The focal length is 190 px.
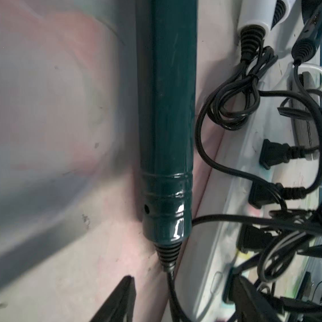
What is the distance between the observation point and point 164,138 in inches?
4.45

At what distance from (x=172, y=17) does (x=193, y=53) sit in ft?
0.065

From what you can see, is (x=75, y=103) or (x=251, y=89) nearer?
(x=75, y=103)

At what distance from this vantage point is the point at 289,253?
0.135 m

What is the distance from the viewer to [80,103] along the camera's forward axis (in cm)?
11.2

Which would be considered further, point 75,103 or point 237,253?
point 237,253

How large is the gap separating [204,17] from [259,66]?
0.066 metres

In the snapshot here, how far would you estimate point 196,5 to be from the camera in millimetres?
108

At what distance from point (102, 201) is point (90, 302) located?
0.058 meters

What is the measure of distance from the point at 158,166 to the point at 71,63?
6.8 centimetres

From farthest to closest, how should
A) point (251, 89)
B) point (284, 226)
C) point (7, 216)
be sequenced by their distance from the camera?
point (251, 89) > point (284, 226) > point (7, 216)

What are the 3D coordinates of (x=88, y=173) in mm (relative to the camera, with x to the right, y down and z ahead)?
(-41, 7, 117)

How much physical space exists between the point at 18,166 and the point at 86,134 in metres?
0.034

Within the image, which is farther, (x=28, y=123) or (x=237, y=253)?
(x=237, y=253)

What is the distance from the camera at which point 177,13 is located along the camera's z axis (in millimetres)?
103

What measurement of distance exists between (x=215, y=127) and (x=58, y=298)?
0.165 meters

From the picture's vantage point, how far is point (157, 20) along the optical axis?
0.338 feet

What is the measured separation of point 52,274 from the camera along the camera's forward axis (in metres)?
0.109

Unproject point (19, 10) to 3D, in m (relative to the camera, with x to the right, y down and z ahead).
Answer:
(-0.061, -0.062, 0.096)

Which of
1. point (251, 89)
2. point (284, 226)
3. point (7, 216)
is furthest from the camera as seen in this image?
point (251, 89)

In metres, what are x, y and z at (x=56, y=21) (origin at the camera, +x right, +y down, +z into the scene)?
(-0.050, -0.064, 0.104)

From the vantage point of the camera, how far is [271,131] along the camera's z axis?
8.40 inches

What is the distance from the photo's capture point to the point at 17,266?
100 mm
